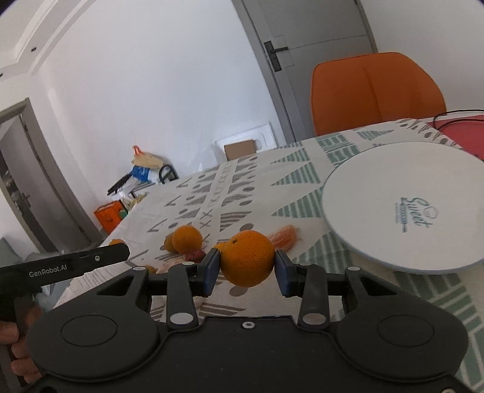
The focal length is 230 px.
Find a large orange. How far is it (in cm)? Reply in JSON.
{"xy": [247, 258], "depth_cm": 11.7}
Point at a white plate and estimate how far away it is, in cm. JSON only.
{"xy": [378, 193], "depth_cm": 22.8}
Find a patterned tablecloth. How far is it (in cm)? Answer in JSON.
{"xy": [302, 193], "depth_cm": 29.6}
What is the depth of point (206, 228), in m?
0.313
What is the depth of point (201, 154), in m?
1.662
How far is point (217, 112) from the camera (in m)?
1.632
